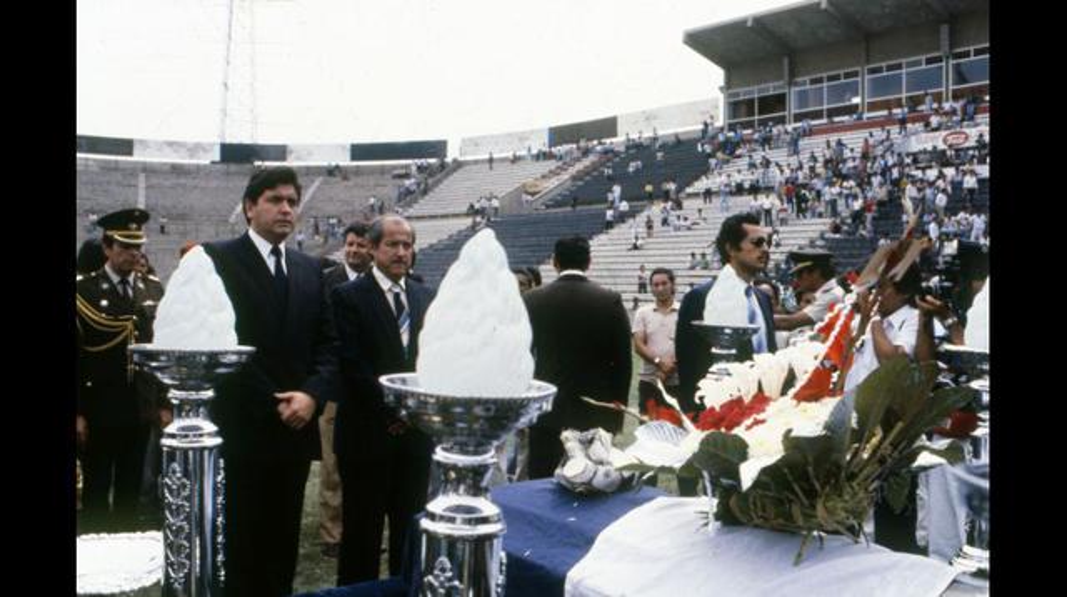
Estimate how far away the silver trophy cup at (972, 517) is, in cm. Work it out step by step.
Opposite edges: (972, 466), (972, 585)
True size ≈ 20.9 cm
Apparent size = 585 - 466 = 119 px
Focal length ≈ 820 px
Depth = focal length × true size / apparent size = 820 × 20.9 / 119 = 144.0 cm
